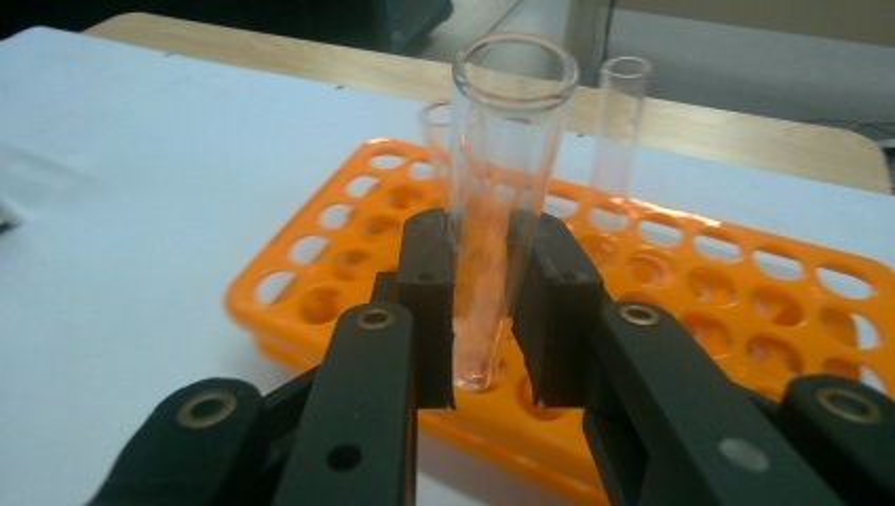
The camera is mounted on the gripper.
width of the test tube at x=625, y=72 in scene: 14 millimeters
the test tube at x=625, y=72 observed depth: 152 millimeters
